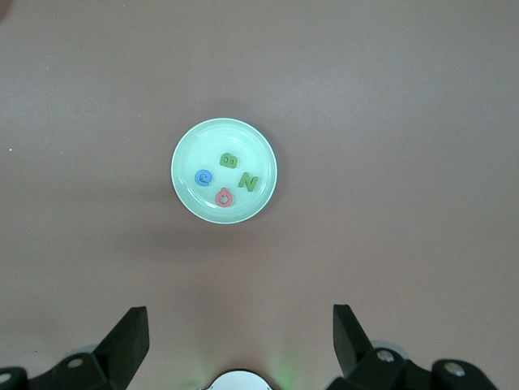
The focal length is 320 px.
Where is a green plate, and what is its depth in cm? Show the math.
Pixel: (224, 166)
Endpoints: (186, 133), (261, 208)
Span in pixels = √((261 − 186)² + (208 − 133)²) = 106 px
Real span ≈ 19.8 cm
Depth = focal length × real span / span in pixels = 320 × 19.8 / 106 = 59.8 cm
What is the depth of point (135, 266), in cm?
65.4
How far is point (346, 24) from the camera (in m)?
0.557
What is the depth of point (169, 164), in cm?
61.1
